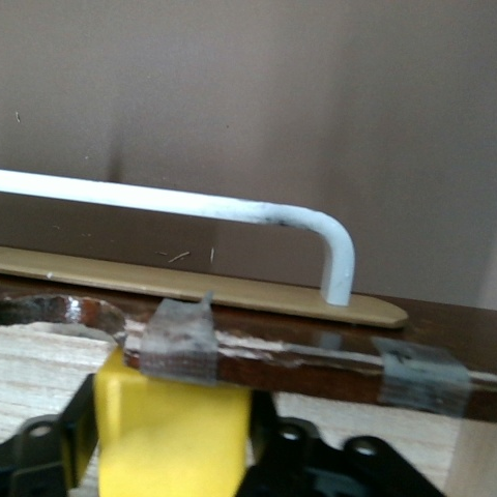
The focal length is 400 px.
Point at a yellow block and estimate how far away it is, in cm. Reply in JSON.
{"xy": [172, 435], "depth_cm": 12.3}
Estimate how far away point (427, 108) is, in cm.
25.5
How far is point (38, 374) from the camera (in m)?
0.184
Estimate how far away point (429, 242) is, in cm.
27.3
